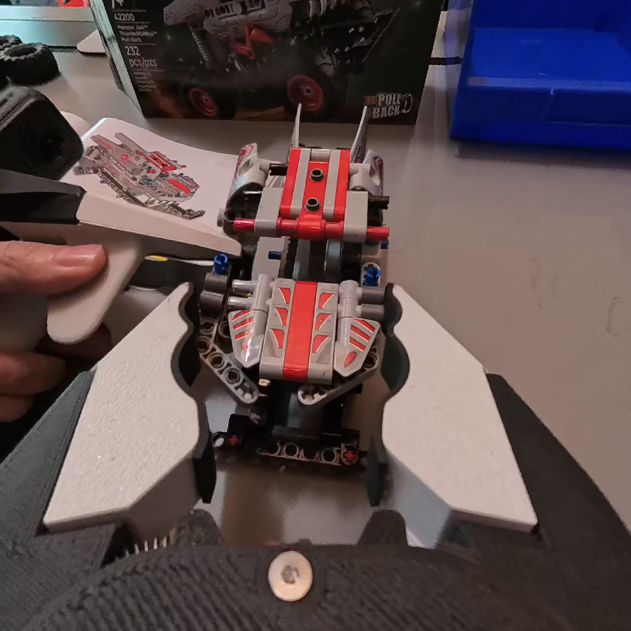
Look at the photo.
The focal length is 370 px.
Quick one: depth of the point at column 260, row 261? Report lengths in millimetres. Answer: Around 225 mm.
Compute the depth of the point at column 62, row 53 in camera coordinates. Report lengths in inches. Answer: Around 18.1 in.
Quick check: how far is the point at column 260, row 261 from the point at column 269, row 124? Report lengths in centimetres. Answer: Around 19.2 cm.
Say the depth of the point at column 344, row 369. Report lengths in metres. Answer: Around 0.121 m.
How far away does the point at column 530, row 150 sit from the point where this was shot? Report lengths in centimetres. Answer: Around 31.9 cm.
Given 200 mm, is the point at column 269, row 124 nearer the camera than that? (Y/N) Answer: N.
